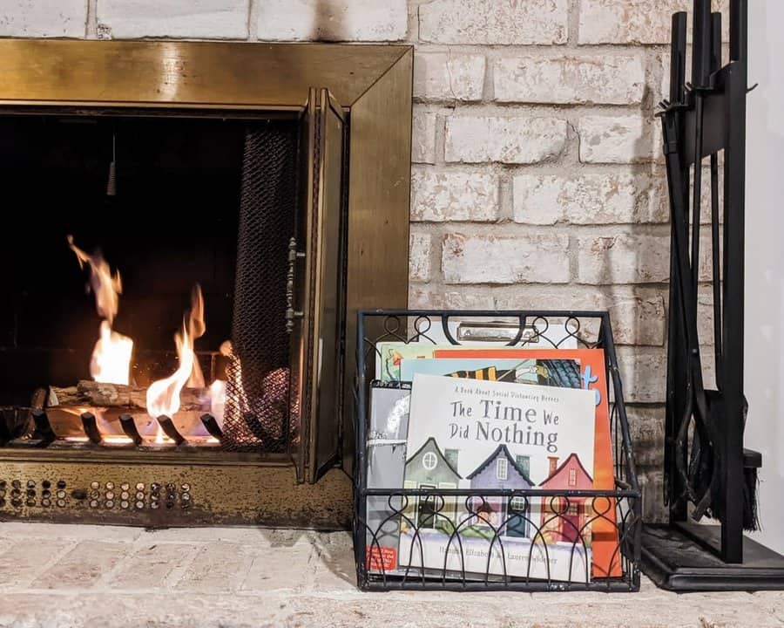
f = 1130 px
Operator: The orange book at (600,447) — how long is it? Measure in centimetres.
Robot: 28
Operator: length the mesh screen panel at (262,295) please
Measure in centimetres.
Robot: 46
Operator: Which lies at the greater depth: the orange book at (600,447) or the mesh screen panel at (262,295)?
Robot: mesh screen panel
Operator: Given the burning log at (120,397) and the black wire basket at (474,501), return the one closer to the camera.
Robot: black wire basket
Operator: Before I do anything, I need to know how wide the black wire basket at (474,501) is. Measure in centimetres.
Robot: 35
